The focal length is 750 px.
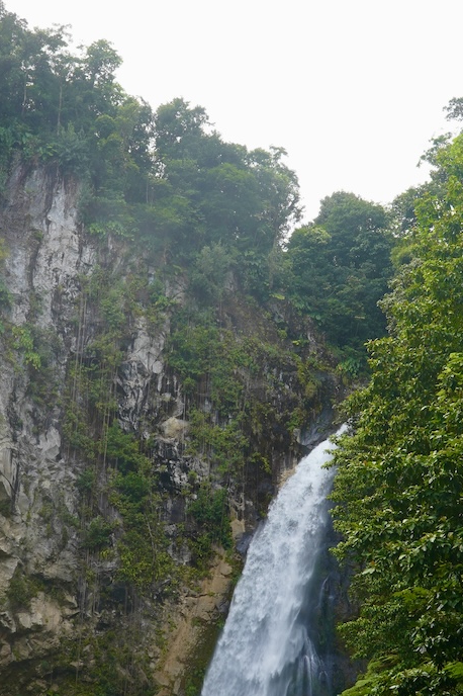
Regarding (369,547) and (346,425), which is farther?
(346,425)

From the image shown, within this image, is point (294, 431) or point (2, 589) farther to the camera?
point (294, 431)

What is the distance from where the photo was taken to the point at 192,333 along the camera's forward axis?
77.7 ft

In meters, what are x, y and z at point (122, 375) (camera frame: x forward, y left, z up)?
(21.64, 3.14, -0.84)

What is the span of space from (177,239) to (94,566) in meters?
12.2

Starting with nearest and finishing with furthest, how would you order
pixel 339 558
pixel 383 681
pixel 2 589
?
pixel 383 681, pixel 339 558, pixel 2 589

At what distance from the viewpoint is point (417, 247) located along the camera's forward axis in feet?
43.8

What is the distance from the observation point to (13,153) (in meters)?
24.2

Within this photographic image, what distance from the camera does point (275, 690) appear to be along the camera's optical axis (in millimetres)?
16405

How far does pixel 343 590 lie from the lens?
690 inches

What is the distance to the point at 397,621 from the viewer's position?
8.78 m

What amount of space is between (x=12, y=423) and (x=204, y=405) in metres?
5.91

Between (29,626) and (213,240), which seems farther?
(213,240)

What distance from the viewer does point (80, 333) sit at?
21.7m

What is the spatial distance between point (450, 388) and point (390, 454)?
4.32 ft

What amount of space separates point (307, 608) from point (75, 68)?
19.0 m

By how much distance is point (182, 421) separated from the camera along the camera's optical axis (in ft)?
70.9

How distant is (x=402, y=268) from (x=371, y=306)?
10504mm

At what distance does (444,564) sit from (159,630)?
12723 mm

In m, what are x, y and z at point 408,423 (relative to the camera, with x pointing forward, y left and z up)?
(10.20, -2.41, -1.04)

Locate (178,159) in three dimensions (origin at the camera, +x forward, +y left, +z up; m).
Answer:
(28.32, 1.97, 6.90)

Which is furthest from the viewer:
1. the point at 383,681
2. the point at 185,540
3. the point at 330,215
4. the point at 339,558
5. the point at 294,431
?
the point at 330,215

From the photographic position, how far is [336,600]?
687 inches
